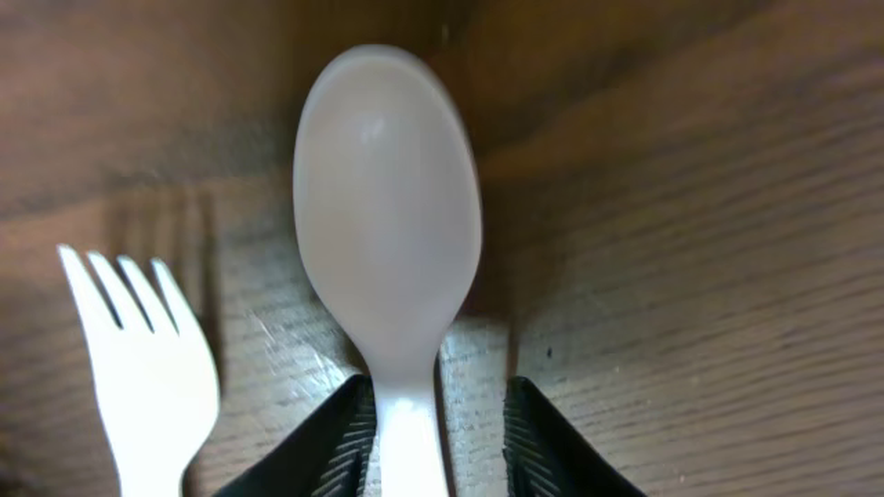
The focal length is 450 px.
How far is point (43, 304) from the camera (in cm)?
9.3
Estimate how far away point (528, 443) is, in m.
0.078
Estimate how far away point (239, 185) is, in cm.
8.4
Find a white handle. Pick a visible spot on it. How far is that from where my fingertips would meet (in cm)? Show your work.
Where the fingertips would meet: pixel (437, 411), depth: about 9.5 cm
White handle: pixel (412, 468), depth: about 10.3 cm
Forward = object depth - fingertip depth = 10.3 - 9.5 = 0.8 cm
Right of the fingertips: about -0.6 cm
Down from the fingertips: about 1.7 cm
Distance = sqrt(forward^2 + right^2 + down^2) = sqrt(0.8^2 + (-0.6)^2 + 1.7^2) = 2.0 cm
